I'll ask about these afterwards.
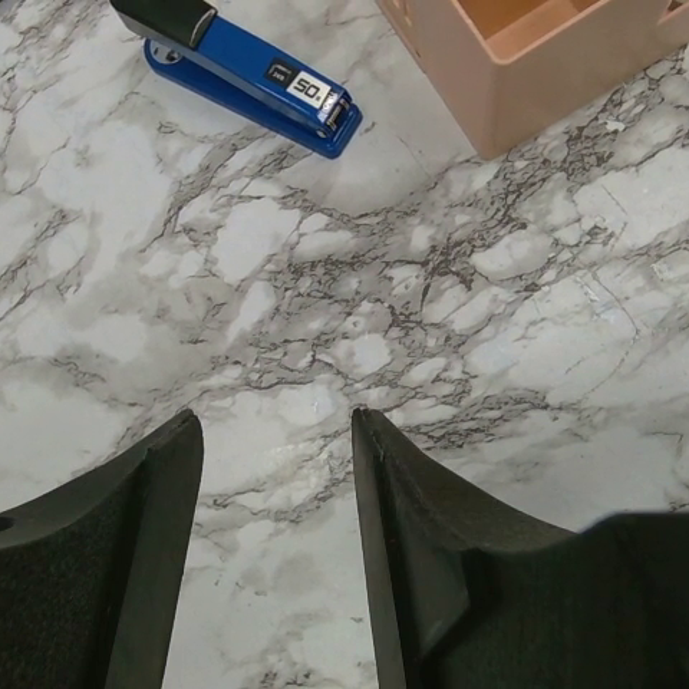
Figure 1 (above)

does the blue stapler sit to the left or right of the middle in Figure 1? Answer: left
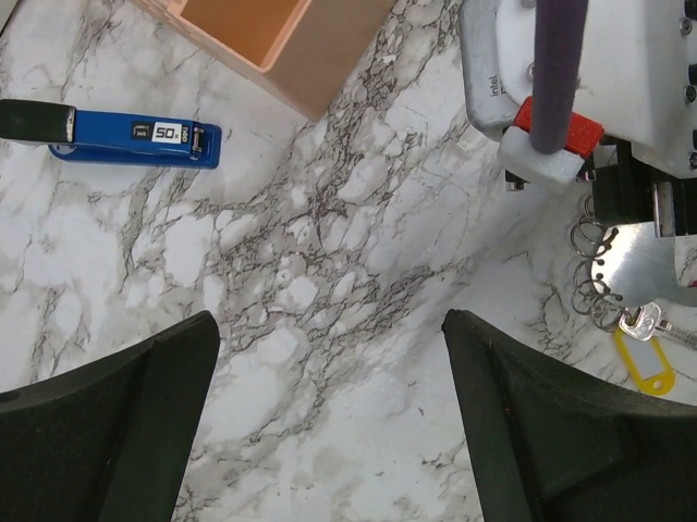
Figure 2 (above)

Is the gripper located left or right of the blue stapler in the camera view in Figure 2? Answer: right
